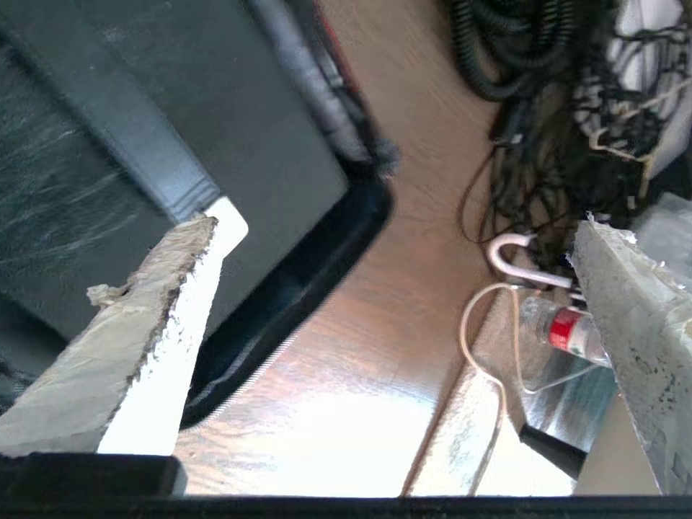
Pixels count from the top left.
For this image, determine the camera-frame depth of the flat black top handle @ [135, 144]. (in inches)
About 7.5 in.

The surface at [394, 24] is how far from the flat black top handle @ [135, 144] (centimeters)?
About 34.7 cm.

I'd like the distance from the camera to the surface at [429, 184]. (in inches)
About 21.3 in.

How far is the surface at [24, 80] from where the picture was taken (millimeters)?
About 173 mm.

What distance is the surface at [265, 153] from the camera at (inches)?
About 9.5 in.

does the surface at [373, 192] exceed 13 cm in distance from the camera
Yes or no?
Yes.

